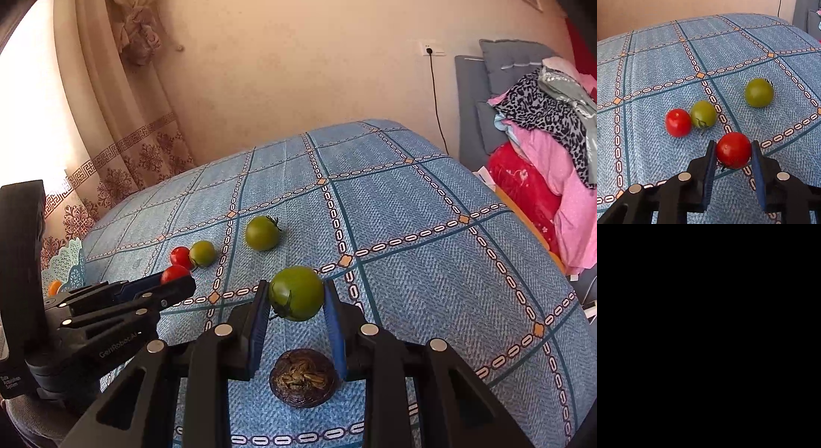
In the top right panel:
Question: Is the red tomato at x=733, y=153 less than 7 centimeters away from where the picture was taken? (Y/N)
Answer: N

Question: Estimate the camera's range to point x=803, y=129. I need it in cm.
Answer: roughly 17 centimeters

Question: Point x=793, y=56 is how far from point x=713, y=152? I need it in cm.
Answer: roughly 25 centimeters

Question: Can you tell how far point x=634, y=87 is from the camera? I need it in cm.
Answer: roughly 22 centimeters

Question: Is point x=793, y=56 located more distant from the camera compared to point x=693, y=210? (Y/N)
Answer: Y

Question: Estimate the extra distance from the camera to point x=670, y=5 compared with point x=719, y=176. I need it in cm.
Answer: roughly 80 centimeters

